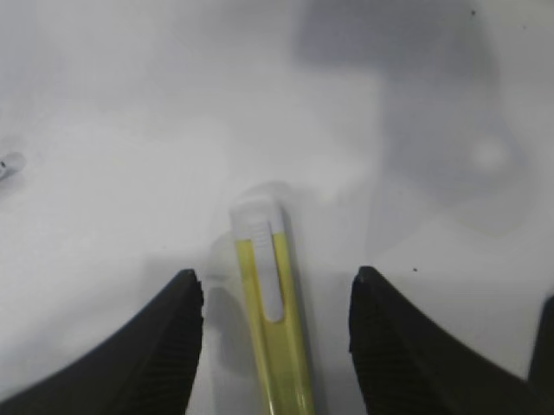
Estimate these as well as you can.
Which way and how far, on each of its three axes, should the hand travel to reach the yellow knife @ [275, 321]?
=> Right 0.0 cm, down 1.5 cm, forward 0.0 cm.
